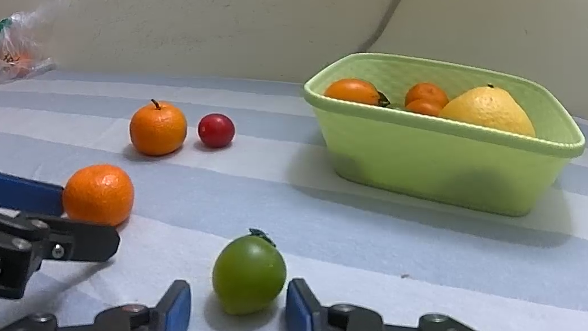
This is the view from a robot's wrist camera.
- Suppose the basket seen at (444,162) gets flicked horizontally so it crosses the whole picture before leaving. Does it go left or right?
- left
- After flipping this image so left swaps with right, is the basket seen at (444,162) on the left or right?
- left
